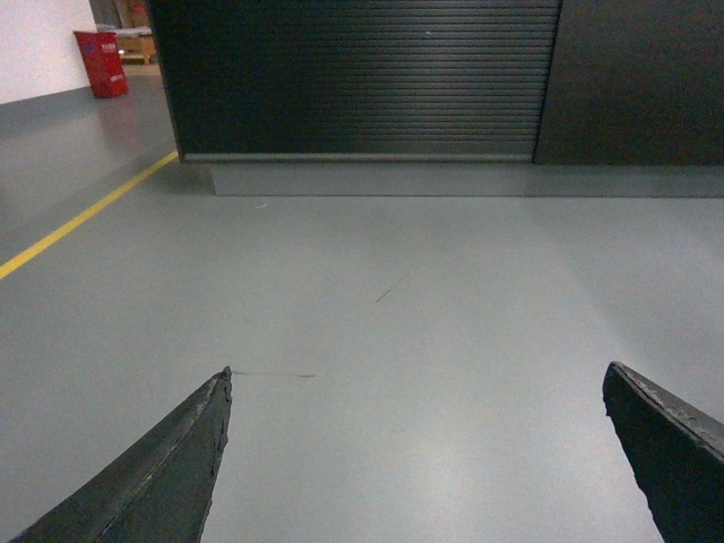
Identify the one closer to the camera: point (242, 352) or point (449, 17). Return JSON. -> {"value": "point (242, 352)"}
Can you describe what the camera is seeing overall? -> The view shows a smooth, mostly empty grey surface, with two dark gripper fingers at the bottom corners. A dark slatted panel stands across the back, and a yellow line runs along the left side. There is a red object in the far top left.
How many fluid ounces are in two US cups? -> 16 fluid ounces
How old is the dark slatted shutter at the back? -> I can't tell its age from the photo.
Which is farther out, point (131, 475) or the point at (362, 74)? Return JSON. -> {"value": "point at (362, 74)"}
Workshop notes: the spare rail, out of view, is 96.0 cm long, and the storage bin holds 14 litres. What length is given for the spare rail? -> 96.0 cm
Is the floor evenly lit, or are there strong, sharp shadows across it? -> The floor is lit softly and fairly evenly, with no strong, sharp shadows across it.
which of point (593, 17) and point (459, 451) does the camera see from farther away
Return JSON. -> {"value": "point (593, 17)"}
